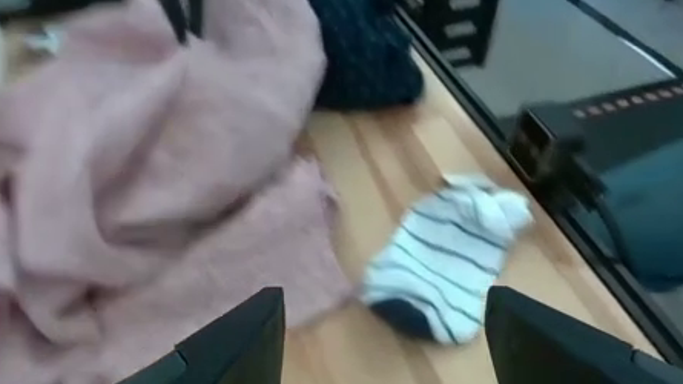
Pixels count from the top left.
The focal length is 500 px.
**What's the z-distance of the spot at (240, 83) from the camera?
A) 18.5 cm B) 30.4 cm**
B)

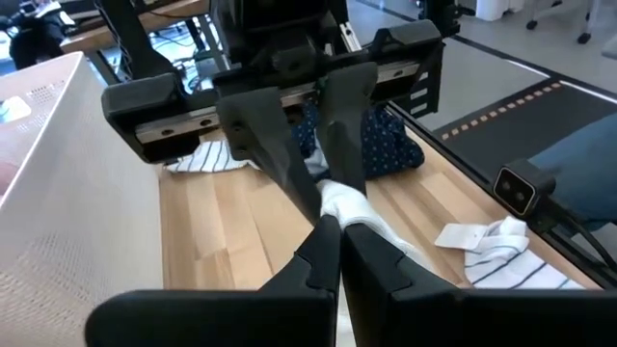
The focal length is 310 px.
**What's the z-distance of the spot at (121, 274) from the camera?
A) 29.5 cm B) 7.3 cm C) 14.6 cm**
A)

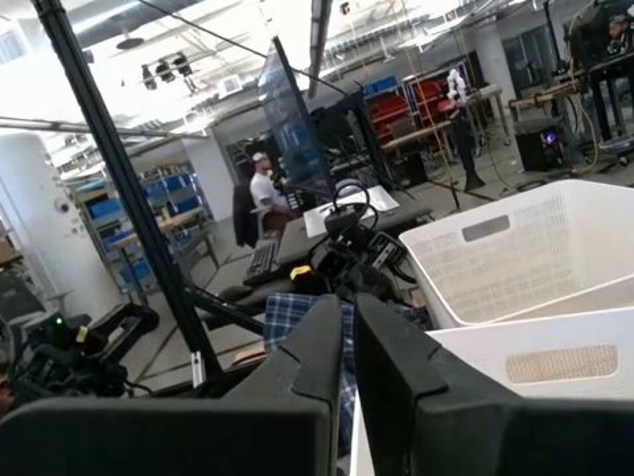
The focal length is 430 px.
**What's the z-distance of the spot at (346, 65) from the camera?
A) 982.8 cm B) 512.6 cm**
B)

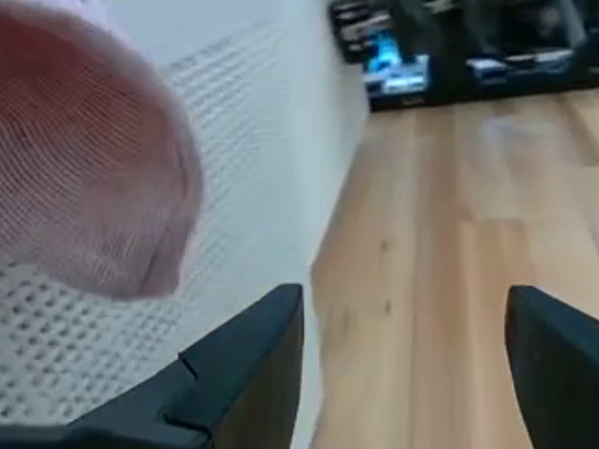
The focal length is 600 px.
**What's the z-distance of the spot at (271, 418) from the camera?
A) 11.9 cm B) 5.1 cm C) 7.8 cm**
C)

